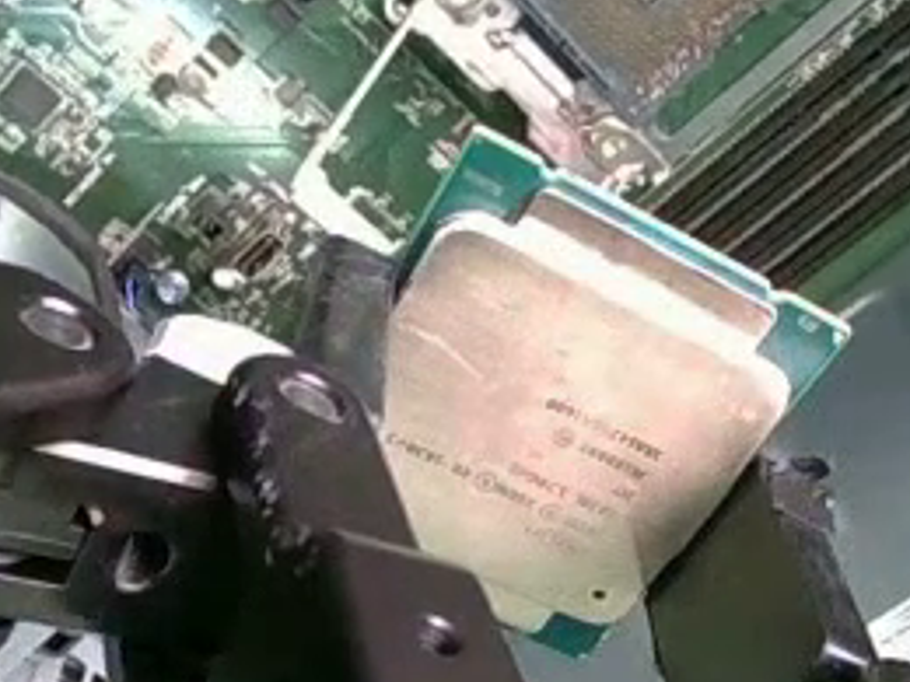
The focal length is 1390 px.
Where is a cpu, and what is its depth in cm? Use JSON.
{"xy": [586, 417], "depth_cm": 14.7}
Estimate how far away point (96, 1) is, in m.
0.293
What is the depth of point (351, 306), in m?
0.135
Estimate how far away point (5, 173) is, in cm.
31.6
